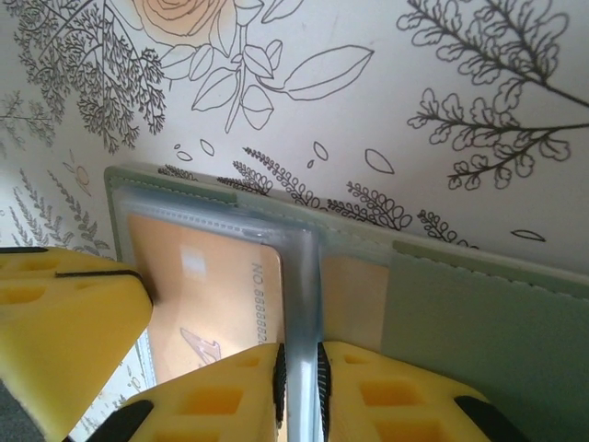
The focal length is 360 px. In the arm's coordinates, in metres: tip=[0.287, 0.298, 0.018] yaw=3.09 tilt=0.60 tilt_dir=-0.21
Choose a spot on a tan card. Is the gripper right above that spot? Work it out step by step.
Tan card: pixel (215, 284)
Spot straight below the gripper: (303, 356)
Gap right in the image ~ -0.029 m
Gap up in the image ~ 0.014 m
Image right, in the arm's axes = (cos(yaw), sin(yaw)) = (cos(3.09), sin(3.09)) = (-0.999, 0.052)
Image up, in the arm's axes = (-sin(yaw), cos(yaw)) = (-0.052, -0.999)
Move = gap right * image right + gap up * image up = -0.029 * (-0.999, 0.052) + 0.014 * (-0.052, -0.999) = (0.028, -0.015) m
Target = tip + move = (0.287, 0.298) + (0.028, -0.015) = (0.315, 0.283) m
Length of the move = sqrt(0.028**2 + (-0.015)**2) = 0.032 m
Lined up (within 0.02 m)? 0.032 >= 0.02, so no
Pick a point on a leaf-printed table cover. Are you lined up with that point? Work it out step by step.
Leaf-printed table cover: pixel (420, 117)
Spot straight below the gripper: (303, 356)
Gap right in the image ~ 0.023 m
Gap up in the image ~ 0.060 m
Image right, in the arm's axes = (cos(yaw), sin(yaw)) = (cos(3.09), sin(3.09)) = (-0.999, 0.052)
Image up, in the arm's axes = (-sin(yaw), cos(yaw)) = (-0.052, -0.999)
Move = gap right * image right + gap up * image up = 0.023 * (-0.999, 0.052) + 0.060 * (-0.052, -0.999) = (-0.026, -0.059) m
Target = tip + move = (0.287, 0.298) + (-0.026, -0.059) = (0.261, 0.239) m
Length of the move = sqrt((-0.026)**2 + (-0.059)**2) = 0.064 m
Lined up (within 0.02 m)? 0.064 >= 0.02, so no
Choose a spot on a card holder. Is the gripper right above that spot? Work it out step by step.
Card holder: pixel (495, 322)
Spot straight below the gripper: (303, 356)
Gap right in the image ~ 0.041 m
Gap up in the image ~ 0.025 m
Image right, in the arm's axes = (cos(yaw), sin(yaw)) = (cos(3.09), sin(3.09)) = (-0.999, 0.052)
Image up, in the arm's axes = (-sin(yaw), cos(yaw)) = (-0.052, -0.999)
Move = gap right * image right + gap up * image up = 0.041 * (-0.999, 0.052) + 0.025 * (-0.052, -0.999) = (-0.042, -0.023) m
Target = tip + move = (0.287, 0.298) + (-0.042, -0.023) = (0.245, 0.275) m
Length of the move = sqrt((-0.042)**2 + (-0.023)**2) = 0.048 m
Lined up (within 0.02 m)? 0.048 >= 0.02, so no
